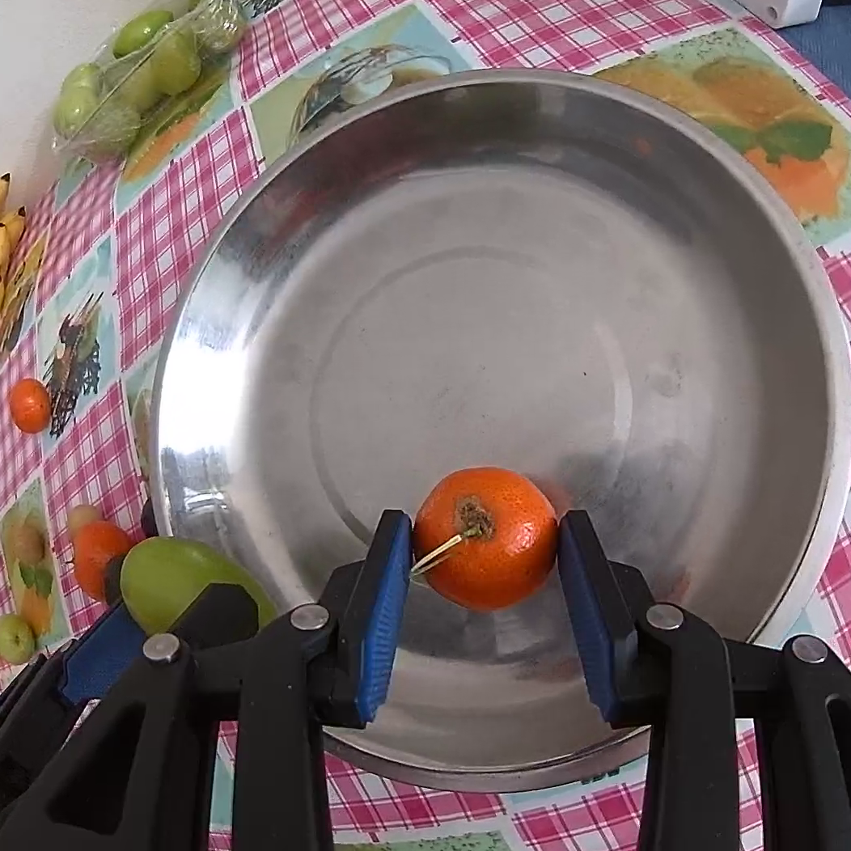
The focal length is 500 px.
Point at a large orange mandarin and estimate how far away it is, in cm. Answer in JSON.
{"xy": [502, 514], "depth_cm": 11.3}
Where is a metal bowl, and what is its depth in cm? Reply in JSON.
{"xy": [533, 273], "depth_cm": 16.8}
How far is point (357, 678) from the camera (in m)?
0.069
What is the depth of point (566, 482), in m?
0.152
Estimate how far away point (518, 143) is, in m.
0.168
